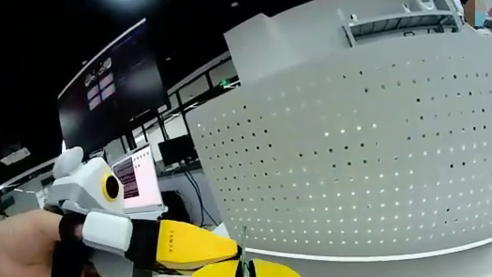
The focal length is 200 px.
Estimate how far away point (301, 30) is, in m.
2.210
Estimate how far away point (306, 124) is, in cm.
29.2
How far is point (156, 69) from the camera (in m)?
0.501
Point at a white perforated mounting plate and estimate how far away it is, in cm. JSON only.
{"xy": [379, 151], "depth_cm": 24.0}
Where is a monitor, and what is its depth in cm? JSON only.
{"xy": [177, 149], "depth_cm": 281.7}
